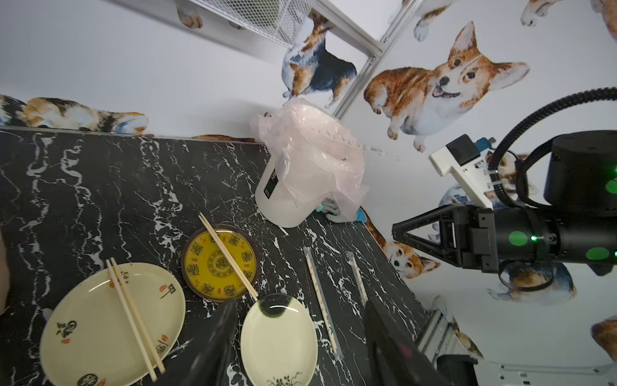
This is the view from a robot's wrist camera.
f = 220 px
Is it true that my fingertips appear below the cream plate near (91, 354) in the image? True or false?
False.

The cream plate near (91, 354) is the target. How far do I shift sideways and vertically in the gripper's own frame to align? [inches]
Move 10.3 inches left and 8.0 inches down.

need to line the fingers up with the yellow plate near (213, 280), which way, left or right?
Left, that's it.

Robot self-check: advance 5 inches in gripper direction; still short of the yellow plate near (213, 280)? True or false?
True.

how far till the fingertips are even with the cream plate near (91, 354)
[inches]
3.5 inches.

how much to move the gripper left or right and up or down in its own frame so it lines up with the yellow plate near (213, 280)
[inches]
Move 6.3 inches left and 9.0 inches down.

